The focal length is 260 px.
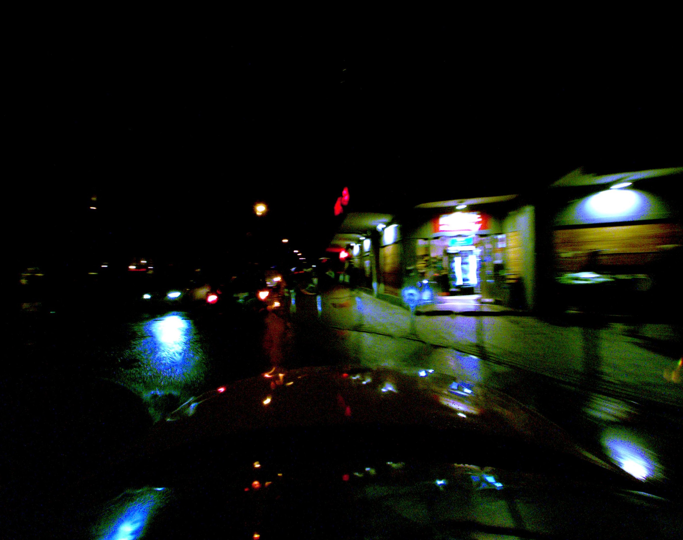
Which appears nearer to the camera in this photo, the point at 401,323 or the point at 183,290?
the point at 401,323

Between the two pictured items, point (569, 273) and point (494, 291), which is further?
point (494, 291)

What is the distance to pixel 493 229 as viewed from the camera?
328 inches

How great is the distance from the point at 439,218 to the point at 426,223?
477 mm

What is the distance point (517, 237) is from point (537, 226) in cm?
79

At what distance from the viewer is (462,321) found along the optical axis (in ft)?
22.4

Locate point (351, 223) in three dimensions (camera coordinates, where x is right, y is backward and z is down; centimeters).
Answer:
(23, -1142, -196)

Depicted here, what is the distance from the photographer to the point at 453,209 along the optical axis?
8716 mm

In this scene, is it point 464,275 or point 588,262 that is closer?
point 588,262

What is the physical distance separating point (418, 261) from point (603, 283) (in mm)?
4680

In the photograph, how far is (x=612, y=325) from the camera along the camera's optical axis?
19.0 ft

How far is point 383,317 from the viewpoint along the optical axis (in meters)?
7.84

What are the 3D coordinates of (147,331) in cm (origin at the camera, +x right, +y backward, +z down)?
(-557, -716, 173)

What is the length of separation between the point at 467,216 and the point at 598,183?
3.19 m

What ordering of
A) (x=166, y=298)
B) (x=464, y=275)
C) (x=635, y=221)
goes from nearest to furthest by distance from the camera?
(x=635, y=221) → (x=464, y=275) → (x=166, y=298)

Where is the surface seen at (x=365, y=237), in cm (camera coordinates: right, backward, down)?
(102, -1346, -161)

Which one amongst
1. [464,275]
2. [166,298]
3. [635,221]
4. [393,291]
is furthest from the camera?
[166,298]

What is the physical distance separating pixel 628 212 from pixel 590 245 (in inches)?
44.4

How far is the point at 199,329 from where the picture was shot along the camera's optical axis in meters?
7.26

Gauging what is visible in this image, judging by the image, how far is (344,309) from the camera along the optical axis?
977cm

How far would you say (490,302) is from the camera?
8.42 m

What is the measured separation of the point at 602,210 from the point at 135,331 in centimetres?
1301

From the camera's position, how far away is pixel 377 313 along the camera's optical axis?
8447 millimetres
